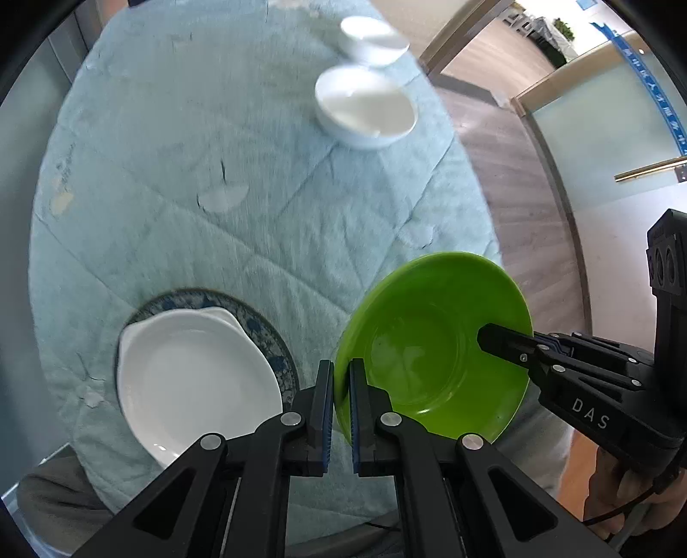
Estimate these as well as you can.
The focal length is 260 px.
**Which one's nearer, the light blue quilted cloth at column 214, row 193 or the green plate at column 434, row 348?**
green plate

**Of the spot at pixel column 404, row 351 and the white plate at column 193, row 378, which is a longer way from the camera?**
white plate at column 193, row 378

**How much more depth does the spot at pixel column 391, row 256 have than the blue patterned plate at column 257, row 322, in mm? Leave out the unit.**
50

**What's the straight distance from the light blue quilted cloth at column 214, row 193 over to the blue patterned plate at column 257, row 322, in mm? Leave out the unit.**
127

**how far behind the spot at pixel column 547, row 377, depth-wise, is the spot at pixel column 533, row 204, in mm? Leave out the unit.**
1003

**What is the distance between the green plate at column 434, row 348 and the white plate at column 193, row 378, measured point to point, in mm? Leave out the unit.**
191

